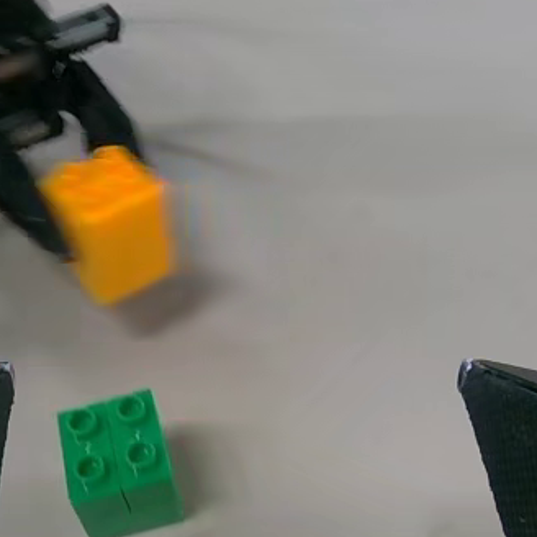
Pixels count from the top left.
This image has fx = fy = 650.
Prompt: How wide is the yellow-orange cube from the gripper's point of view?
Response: Around 1.4 in.

